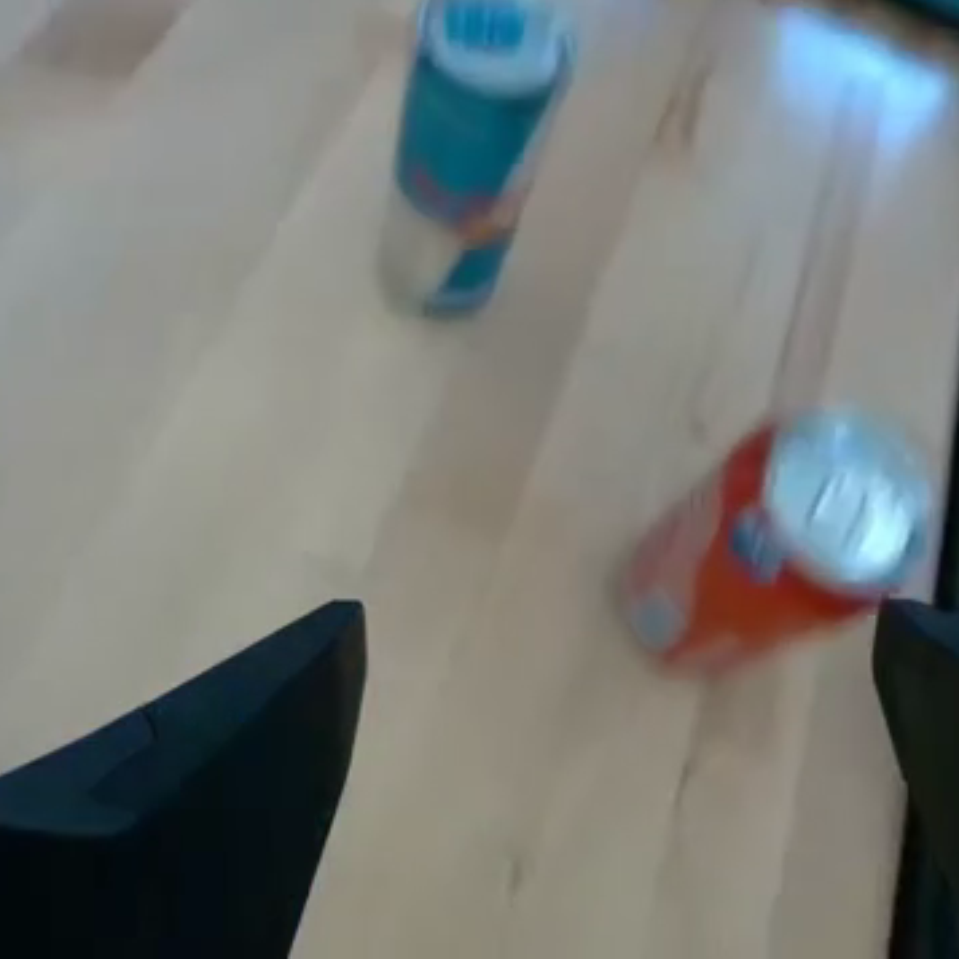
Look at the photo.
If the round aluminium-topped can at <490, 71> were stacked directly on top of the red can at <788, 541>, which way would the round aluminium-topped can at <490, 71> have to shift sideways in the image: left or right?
right
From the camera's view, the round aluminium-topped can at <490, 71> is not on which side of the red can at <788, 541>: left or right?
right
